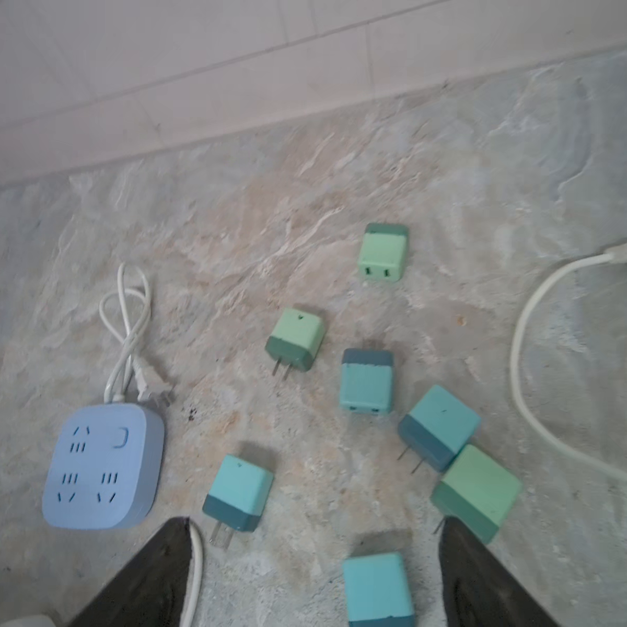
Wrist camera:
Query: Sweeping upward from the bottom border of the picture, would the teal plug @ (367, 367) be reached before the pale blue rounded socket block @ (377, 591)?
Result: no
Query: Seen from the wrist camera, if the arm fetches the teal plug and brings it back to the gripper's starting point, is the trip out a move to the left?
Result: no
